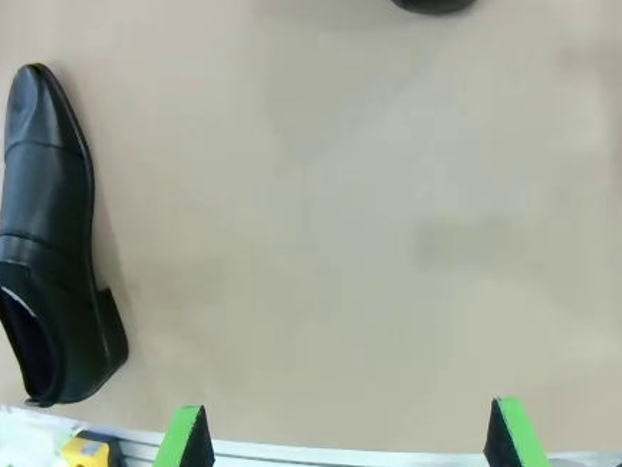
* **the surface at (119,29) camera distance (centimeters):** 36.0
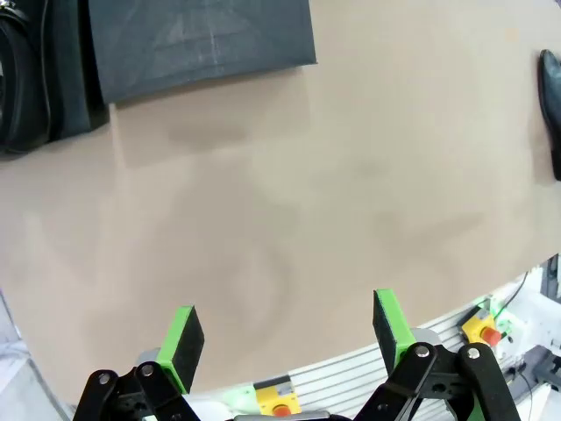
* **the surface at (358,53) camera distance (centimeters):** 35.9
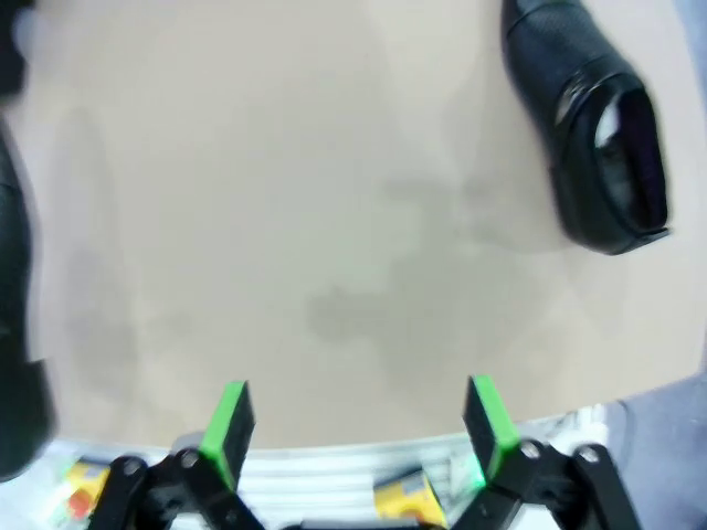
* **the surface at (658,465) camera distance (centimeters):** 133.3
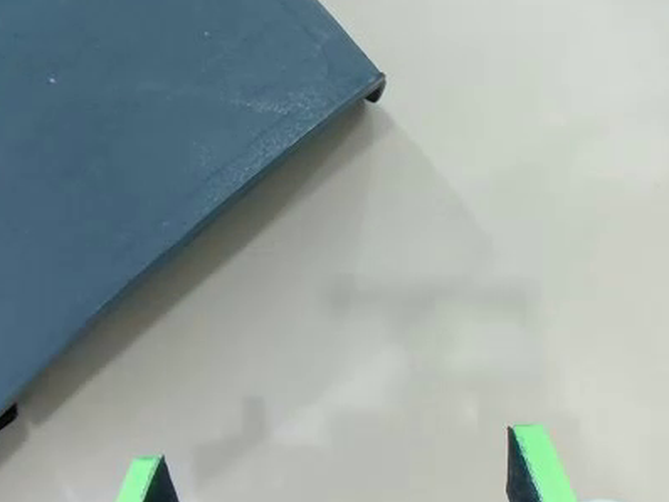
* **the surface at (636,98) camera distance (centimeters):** 23.9
